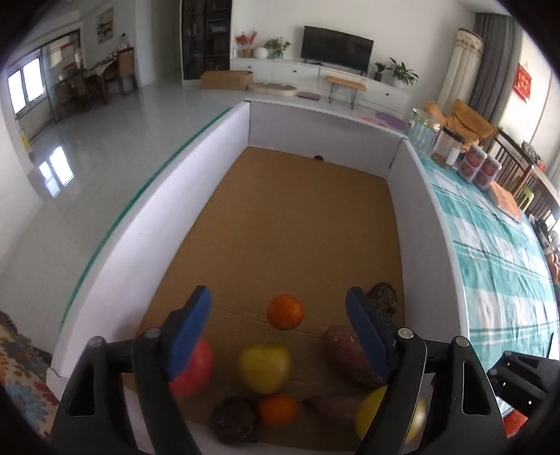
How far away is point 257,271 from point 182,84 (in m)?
3.568

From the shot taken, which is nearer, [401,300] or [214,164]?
[401,300]

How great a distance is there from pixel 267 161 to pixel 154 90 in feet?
11.940

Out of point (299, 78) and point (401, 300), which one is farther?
point (299, 78)

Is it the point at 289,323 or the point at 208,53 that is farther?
the point at 208,53

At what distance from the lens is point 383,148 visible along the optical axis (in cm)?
33.4

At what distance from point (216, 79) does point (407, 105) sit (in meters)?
2.412

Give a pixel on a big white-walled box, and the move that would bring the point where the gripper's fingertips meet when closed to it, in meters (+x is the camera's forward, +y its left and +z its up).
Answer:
(196,168), offset (0.104, 0.095, 0.110)

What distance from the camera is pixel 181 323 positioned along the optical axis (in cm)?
7.6

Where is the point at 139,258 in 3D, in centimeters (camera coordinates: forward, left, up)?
(16.5, 12.4, -2.4)

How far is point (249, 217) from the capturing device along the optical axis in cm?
28.2

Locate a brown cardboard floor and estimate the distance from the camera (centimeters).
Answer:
(294, 223), 28.4 centimeters

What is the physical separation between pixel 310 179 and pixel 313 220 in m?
0.089

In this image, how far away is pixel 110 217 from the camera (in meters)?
1.036

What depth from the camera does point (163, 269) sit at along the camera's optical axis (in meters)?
0.213

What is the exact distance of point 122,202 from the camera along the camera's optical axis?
111.7 centimetres

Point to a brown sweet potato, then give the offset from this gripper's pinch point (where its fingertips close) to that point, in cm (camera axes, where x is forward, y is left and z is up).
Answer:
[350, 356], offset (2.8, -6.4, -7.4)

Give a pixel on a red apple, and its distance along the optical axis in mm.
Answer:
[196,371], 124 mm

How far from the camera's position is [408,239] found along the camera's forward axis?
0.254 m

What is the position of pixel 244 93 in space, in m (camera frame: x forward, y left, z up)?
(2.206, 0.400, 1.668)

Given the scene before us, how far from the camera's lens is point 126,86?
7.828ft

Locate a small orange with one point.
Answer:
(285,311)

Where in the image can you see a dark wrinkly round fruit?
(234, 420)
